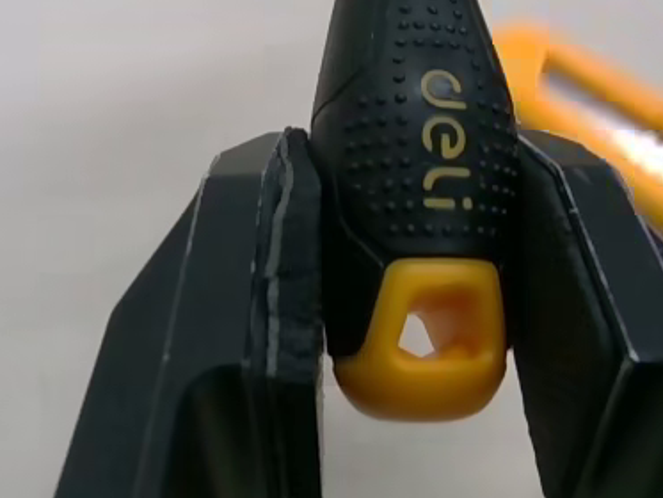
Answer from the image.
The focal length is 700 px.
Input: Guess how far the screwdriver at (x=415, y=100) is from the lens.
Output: Roughly 77 mm.
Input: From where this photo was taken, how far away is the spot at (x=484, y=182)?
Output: Roughly 75 mm.
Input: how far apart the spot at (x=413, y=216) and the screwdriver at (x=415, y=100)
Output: Roughly 13 mm.
